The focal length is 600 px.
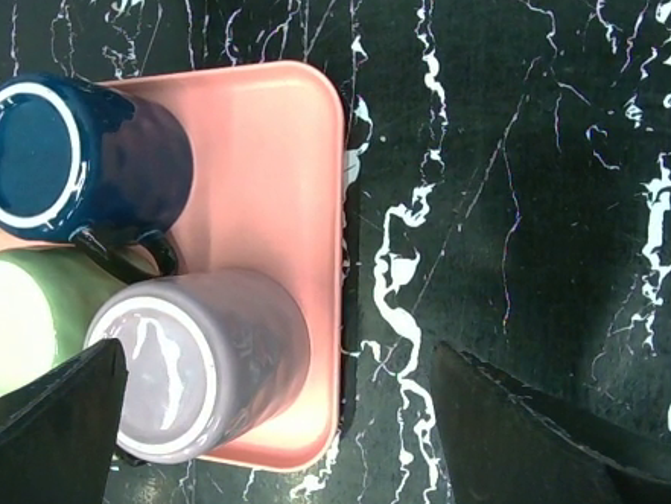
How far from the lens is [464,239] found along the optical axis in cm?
30.1

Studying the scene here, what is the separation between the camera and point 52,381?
0.110 m

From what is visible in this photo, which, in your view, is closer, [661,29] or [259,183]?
[661,29]

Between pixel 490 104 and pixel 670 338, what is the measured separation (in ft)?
0.440

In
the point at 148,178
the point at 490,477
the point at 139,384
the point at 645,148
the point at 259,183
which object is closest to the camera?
the point at 490,477

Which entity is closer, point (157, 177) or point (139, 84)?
point (157, 177)

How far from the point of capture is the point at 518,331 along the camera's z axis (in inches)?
11.56

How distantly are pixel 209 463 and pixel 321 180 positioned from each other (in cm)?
17.9

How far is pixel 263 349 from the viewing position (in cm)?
26.9

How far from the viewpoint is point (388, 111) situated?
312mm

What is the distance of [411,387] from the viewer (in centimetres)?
30.9

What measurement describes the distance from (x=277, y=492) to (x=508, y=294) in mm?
168

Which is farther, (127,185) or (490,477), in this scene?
(127,185)

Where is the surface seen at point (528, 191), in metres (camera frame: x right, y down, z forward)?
(0.091, -0.029, 0.292)

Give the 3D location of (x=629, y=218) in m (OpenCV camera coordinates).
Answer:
(0.131, -0.015, 0.280)

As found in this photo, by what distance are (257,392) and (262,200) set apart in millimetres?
113

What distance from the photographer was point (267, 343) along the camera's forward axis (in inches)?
10.77

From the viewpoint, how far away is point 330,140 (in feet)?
1.038

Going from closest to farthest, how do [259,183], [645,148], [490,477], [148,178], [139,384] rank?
1. [490,477]
2. [139,384]
3. [645,148]
4. [148,178]
5. [259,183]

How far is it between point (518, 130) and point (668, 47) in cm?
6.9

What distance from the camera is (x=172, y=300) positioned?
0.250 metres

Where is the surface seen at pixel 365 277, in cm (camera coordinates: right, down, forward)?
(1.5, 1.4, 31.6)

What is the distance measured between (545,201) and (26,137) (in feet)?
0.823
